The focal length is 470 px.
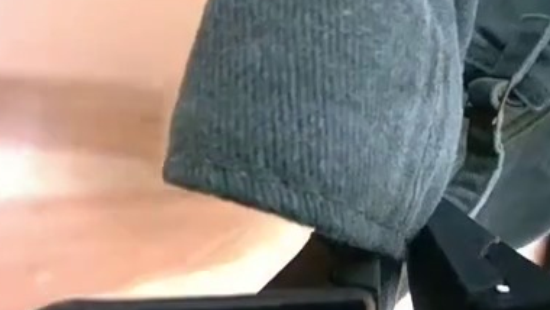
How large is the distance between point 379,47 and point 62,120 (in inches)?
5.84

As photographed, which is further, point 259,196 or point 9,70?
point 9,70

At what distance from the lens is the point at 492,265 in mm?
64

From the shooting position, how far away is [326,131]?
0.252 feet

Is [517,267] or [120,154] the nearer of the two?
[517,267]

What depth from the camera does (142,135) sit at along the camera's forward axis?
21.5 cm

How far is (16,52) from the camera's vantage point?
6.84 inches

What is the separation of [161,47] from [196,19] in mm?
20

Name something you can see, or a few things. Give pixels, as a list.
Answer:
- back strap [505,90]

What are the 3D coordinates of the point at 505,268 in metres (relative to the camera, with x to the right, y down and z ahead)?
(0.032, 0.016, 0.063)

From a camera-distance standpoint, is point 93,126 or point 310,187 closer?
point 310,187

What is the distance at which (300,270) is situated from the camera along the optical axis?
0.066m

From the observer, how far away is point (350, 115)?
0.078 m

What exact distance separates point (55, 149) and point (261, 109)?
0.141 m

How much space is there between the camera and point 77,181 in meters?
0.203

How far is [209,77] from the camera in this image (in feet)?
0.265

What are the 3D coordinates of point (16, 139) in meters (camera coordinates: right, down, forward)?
(-0.091, -0.006, 0.183)

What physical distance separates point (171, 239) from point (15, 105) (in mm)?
96
